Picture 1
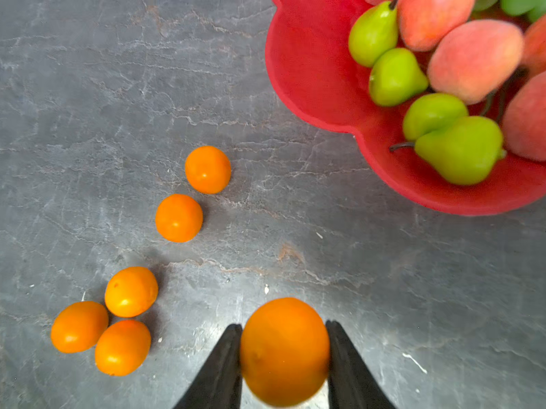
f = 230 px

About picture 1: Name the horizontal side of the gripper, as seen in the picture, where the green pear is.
right

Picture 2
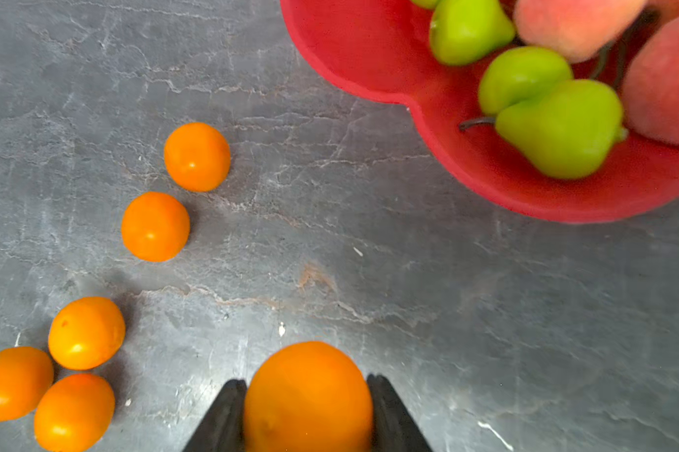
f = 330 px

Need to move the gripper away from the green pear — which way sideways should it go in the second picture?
left

